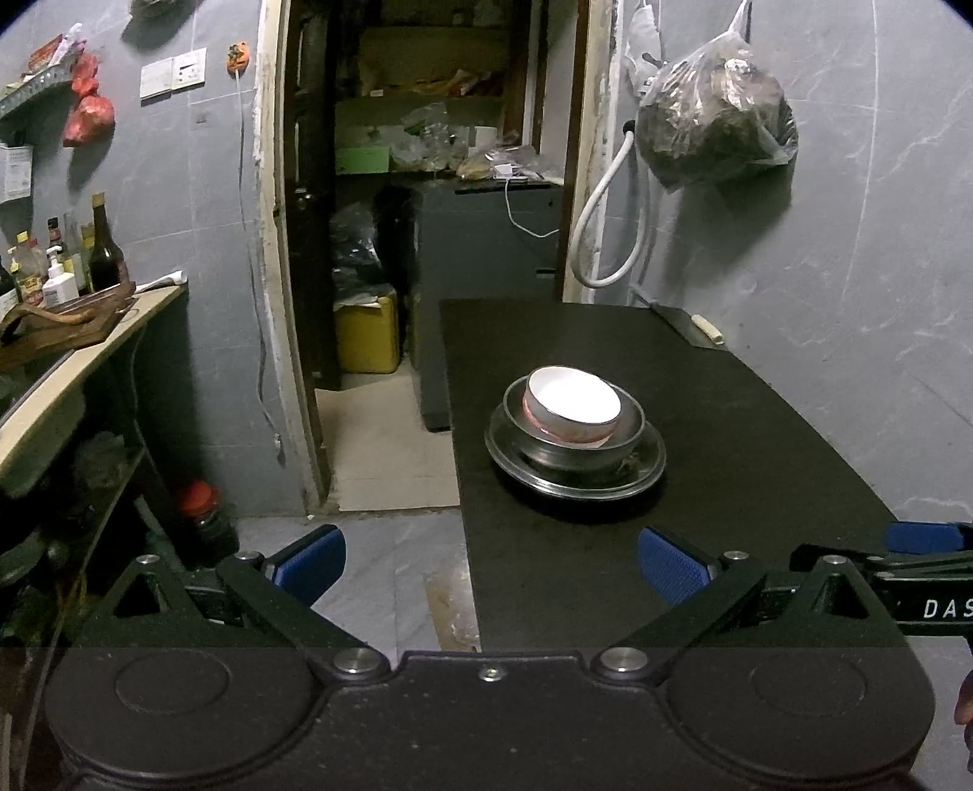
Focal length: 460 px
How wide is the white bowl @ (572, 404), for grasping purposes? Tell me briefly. Something like 8.2 centimeters.
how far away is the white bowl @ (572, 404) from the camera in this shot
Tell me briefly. Depth: 37.3 centimeters.
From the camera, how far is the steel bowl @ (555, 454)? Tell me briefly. 36.2 centimeters, roughly.
